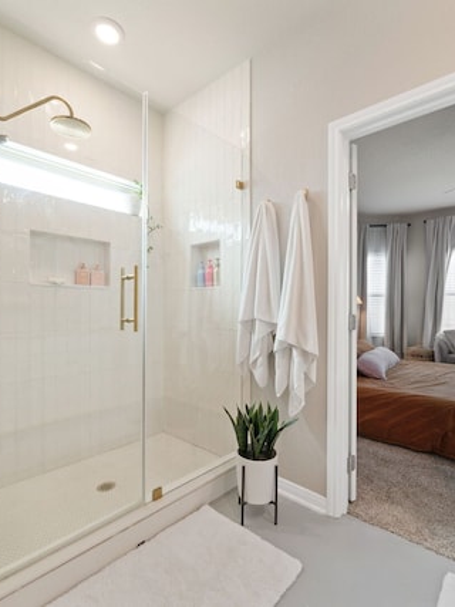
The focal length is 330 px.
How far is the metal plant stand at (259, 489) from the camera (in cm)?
172.2
